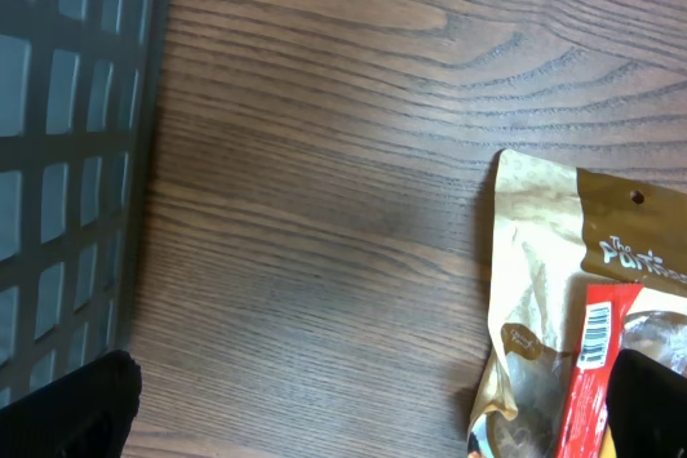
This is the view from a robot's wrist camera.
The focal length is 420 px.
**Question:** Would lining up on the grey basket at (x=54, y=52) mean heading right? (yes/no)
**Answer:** No.

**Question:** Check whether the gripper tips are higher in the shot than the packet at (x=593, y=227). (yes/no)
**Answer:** No.

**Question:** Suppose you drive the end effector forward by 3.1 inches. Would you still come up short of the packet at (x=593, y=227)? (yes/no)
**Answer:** Yes.

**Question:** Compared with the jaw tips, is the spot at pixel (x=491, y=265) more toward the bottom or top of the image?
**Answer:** The spot at pixel (x=491, y=265) is closer to the top edge than the jaw tips.

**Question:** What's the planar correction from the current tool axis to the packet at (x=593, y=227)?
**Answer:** Go 119 millimeters to the right and 22 millimeters down.

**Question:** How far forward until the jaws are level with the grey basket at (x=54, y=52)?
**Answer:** 68 millimeters forward.

